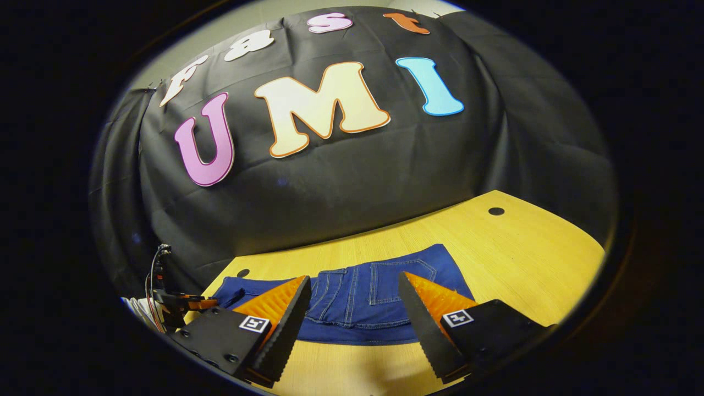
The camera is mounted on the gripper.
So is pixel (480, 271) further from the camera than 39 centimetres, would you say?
No

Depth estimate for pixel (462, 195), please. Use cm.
53.4

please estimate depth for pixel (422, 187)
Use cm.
51.1

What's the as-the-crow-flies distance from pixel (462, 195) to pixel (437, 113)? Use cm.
33.0

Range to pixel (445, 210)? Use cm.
53.3

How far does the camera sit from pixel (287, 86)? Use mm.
398

